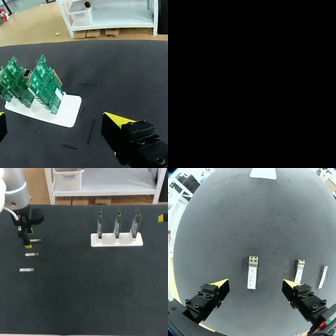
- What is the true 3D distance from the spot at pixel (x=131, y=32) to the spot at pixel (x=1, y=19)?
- 3.77 m
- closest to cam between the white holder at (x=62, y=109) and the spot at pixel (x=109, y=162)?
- The spot at pixel (x=109, y=162)
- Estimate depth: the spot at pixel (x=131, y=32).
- 1.52 m
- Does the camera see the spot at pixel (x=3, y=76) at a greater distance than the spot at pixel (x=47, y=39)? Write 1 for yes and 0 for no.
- 0
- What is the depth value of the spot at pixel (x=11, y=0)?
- 2.97 m
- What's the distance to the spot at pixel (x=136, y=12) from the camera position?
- 1.47 m
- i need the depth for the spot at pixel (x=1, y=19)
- 3.14 m
